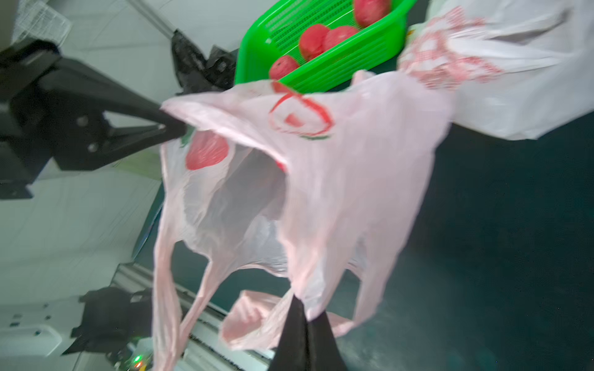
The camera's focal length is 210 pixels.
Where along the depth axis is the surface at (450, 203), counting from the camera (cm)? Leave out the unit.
26.3

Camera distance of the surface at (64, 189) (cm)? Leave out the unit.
53.8

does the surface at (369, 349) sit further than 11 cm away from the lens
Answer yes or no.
Yes.

